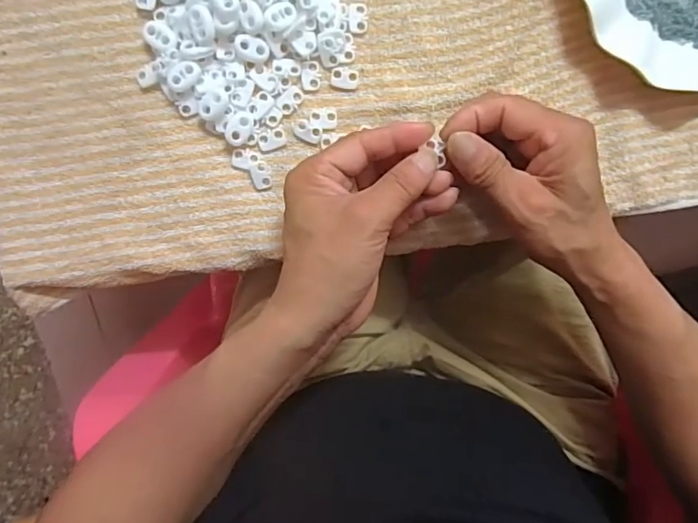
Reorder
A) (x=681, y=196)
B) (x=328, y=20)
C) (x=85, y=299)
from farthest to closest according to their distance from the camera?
(x=85, y=299)
(x=681, y=196)
(x=328, y=20)

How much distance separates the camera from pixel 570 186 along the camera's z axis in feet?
0.909

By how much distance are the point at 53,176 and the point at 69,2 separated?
0.110 meters

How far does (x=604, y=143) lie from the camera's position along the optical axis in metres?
0.356

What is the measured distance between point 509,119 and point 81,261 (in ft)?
0.943

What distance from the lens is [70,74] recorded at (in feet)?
1.064

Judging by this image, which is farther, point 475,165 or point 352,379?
point 352,379

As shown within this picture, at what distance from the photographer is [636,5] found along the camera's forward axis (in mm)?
339

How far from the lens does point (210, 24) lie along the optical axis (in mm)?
308

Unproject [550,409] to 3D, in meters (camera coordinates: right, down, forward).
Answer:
(0.167, 0.122, 0.419)

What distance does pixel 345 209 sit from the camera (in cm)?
27.6

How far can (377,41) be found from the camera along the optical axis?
0.336 metres

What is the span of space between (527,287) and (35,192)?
14.20 inches

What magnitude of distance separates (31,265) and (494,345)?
0.353m

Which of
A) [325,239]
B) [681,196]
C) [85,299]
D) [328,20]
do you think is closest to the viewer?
[325,239]

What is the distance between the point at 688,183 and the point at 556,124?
156 mm

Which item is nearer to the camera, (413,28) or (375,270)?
(375,270)

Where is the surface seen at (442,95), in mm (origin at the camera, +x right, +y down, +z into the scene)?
(63, -112, 342)

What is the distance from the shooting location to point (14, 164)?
33.1 cm

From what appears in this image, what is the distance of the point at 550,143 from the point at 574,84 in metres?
0.101

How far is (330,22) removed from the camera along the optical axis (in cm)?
32.5

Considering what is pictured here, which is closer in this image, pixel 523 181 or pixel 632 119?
pixel 523 181

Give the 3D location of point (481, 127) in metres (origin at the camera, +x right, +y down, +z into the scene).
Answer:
(0.077, -0.078, 0.295)
